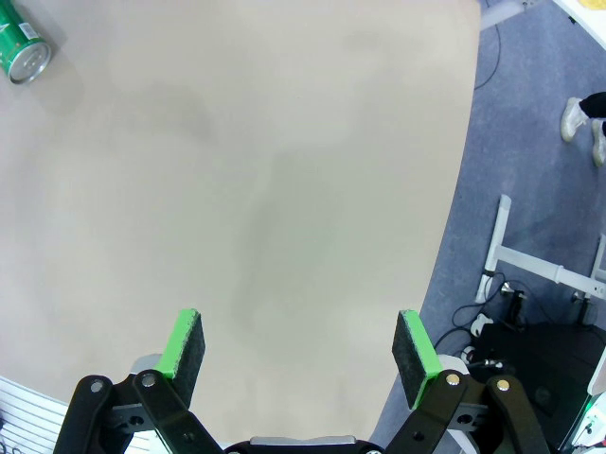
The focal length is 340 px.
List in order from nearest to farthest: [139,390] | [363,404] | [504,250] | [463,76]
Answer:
[139,390], [463,76], [363,404], [504,250]

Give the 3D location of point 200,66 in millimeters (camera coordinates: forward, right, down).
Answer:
(291, -101, -163)

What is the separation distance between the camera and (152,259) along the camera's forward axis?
312 mm

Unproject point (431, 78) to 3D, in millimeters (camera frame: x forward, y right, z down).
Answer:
(338, 143, -177)

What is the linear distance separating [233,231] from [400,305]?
203 millimetres

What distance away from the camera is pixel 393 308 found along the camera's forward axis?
37.1 cm

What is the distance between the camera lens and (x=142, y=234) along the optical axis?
30.6 cm

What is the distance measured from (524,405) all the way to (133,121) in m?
0.349

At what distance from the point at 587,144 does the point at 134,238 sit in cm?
229.0

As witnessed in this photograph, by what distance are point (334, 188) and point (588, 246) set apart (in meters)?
2.177

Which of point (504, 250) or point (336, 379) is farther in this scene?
point (504, 250)

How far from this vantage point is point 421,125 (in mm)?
344

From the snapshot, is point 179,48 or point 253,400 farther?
point 253,400

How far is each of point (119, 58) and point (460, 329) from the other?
1.678 m

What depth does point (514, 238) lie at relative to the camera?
1.470 meters

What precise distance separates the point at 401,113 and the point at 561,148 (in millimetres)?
1756

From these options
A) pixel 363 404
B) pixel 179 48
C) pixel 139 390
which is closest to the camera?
pixel 139 390

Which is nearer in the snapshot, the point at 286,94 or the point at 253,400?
the point at 286,94

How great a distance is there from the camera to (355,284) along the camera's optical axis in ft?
1.169

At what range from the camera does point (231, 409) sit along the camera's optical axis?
1.161 ft

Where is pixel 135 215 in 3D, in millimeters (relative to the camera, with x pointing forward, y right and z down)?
(302, -164, -19)

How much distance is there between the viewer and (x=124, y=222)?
30.1cm

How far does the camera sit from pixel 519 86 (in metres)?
1.340
